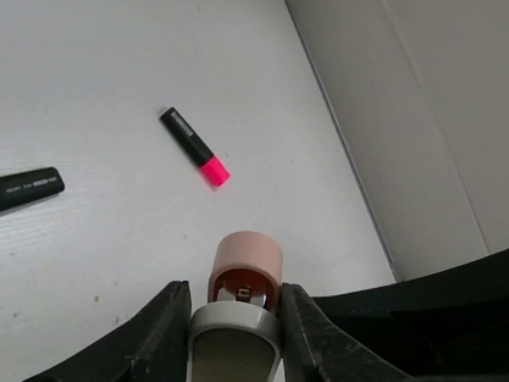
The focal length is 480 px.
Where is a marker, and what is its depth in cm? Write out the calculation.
Pixel: (186, 136)
Endpoints: (166, 113), (223, 182)
Apparent size = sqrt((223 - 166)^2 + (182 - 113)^2) = 89 px
Real size ≈ 10.2 cm
Distance = focal length * real size / apparent size = 480 * 10.2 / 89 = 55.0 cm
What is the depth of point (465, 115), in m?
0.798
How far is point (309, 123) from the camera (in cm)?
79.4
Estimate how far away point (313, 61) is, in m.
0.888
